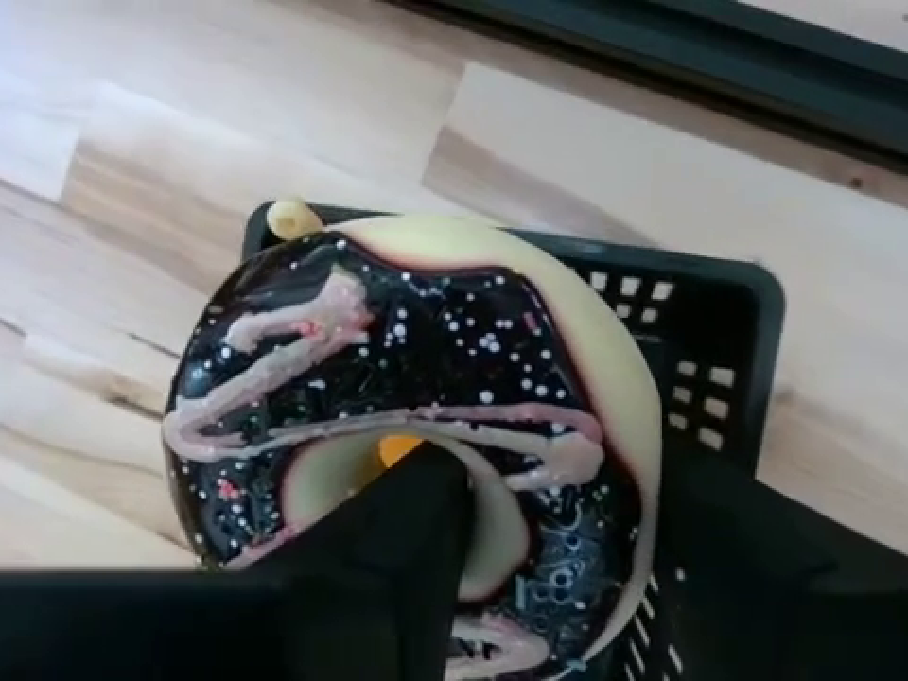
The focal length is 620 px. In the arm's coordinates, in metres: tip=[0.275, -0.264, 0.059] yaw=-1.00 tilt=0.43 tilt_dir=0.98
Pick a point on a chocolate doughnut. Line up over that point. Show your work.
Chocolate doughnut: pixel (411, 405)
Going straight down, the gripper lands at: (555, 449)
Error right in the picture ≈ -0.018 m
Error up in the picture ≈ 0.009 m
Picture right, in the arm's axes = (cos(yaw), sin(yaw)) = (cos(-1.00), sin(-1.00)) = (0.540, -0.841)
Picture up, in the arm's axes = (-sin(yaw), cos(yaw)) = (0.841, 0.540)
Move = error right × picture right + error up × picture up = -0.018 × (0.540, -0.841) + 0.009 × (0.841, 0.540) = (-0.002, 0.020) m
Target = tip + move = (0.275, -0.264) + (-0.002, 0.020) = (0.273, -0.244) m
Length of the move = √((-0.002)² + 0.020²) = 0.02010 m
Lined up before moving (within 0.02 m)? 0.02010 ≥ 0.02, so no
